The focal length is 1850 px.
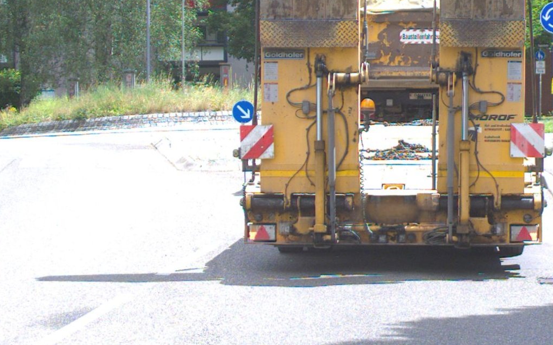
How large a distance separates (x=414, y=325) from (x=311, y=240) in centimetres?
314

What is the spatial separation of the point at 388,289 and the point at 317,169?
1229 millimetres

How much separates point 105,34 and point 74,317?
6516 cm

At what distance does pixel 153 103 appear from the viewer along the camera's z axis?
54.2 meters

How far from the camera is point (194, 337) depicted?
1178cm

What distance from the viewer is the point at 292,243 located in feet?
50.9

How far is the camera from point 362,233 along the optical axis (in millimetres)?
15277

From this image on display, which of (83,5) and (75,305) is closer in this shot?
(75,305)

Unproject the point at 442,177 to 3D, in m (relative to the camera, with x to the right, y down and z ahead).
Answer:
(1.44, 0.04, 16.03)

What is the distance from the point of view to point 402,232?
15356 mm

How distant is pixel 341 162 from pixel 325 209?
40cm

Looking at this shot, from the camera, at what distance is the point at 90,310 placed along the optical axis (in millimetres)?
13211

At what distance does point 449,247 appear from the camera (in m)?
15.4

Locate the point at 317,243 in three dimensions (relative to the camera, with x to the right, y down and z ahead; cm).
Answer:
(34, 59, 1544)

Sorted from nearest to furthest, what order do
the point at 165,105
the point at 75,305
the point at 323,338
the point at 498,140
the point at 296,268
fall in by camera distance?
the point at 323,338, the point at 75,305, the point at 498,140, the point at 296,268, the point at 165,105

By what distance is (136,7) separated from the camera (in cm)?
7764

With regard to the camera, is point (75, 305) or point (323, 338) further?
point (75, 305)

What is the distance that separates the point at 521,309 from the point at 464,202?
1.79m

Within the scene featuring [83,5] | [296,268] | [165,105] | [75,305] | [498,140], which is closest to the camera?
[75,305]

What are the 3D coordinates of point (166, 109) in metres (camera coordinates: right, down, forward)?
(-3.21, -1.82, 53.94)

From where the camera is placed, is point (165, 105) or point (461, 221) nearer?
point (461, 221)

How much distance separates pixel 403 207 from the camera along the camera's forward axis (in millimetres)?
15377

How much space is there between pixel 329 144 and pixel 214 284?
146 cm
